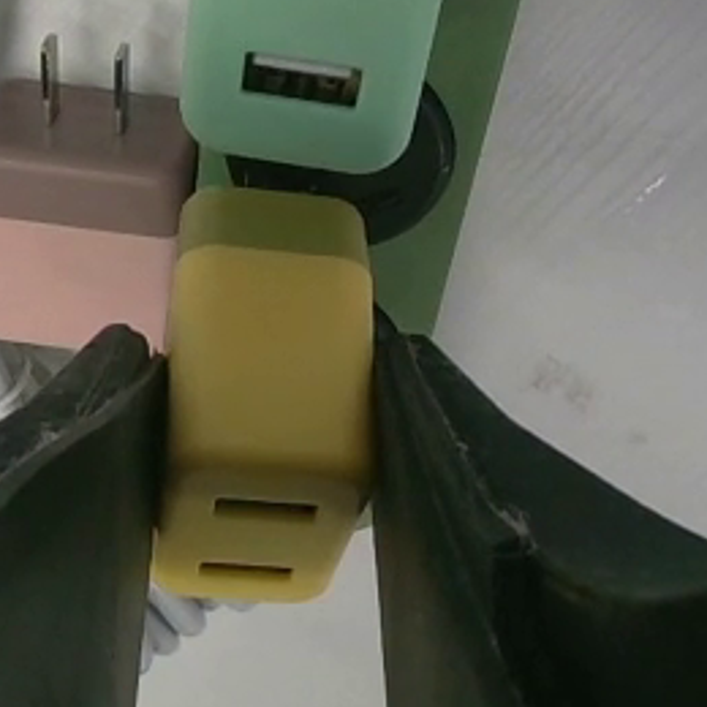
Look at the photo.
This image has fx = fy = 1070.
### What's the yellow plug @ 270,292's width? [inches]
Maybe 0.9in.

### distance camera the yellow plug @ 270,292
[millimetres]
Depth: 138mm.

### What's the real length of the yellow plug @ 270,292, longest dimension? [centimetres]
Around 5.4cm, longest side.

